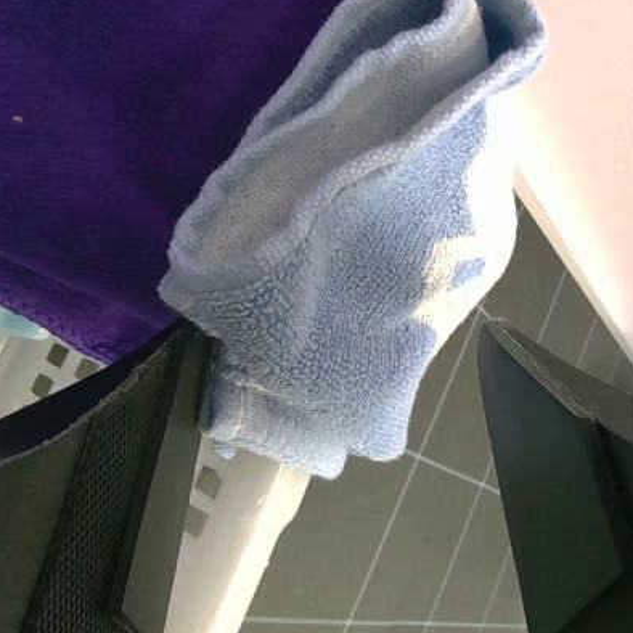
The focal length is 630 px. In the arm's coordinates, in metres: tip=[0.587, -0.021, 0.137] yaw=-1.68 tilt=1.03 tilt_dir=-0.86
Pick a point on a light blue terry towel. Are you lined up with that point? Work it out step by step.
Light blue terry towel: pixel (344, 241)
Where the gripper would land if lowered vertically: (344, 331)
Error right in the image ≈ -0.007 m
Error up in the image ≈ 0.023 m
Image right, in the arm's axes = (cos(yaw), sin(yaw)) = (cos(-1.68), sin(-1.68)) = (-0.109, -0.994)
Image up, in the arm's axes = (-sin(yaw), cos(yaw)) = (0.994, -0.109)
Move = error right × image right + error up × image up = -0.007 × (-0.109, -0.994) + 0.023 × (0.994, -0.109) = (0.024, 0.004) m
Goal = tip + move = (0.587, -0.021) + (0.024, 0.004) = (0.611, -0.017) m
Distance to move = √(0.024² + 0.004²) = 0.024 m
Lined up (within 0.02 m)? 0.024 ≥ 0.02, so no
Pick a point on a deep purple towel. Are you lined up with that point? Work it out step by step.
Deep purple towel: pixel (69, 37)
Where the gripper would land if lowered vertically: (344, 331)
Error right in the image ≈ -0.038 m
Error up in the image ≈ 0.067 m
Image right, in the arm's axes = (cos(yaw), sin(yaw)) = (cos(-1.68), sin(-1.68)) = (-0.109, -0.994)
Image up, in the arm's axes = (-sin(yaw), cos(yaw)) = (0.994, -0.109)
Move = error right × image right + error up × image up = -0.038 × (-0.109, -0.994) + 0.067 × (0.994, -0.109) = (0.071, 0.030) m
Goal = tip + move = (0.587, -0.021) + (0.071, 0.030) = (0.658, 0.009) m
Distance to move = √(0.071² + 0.030²) = 0.077 m
Lined up (within 0.02 m)? 0.077 ≥ 0.02, so no
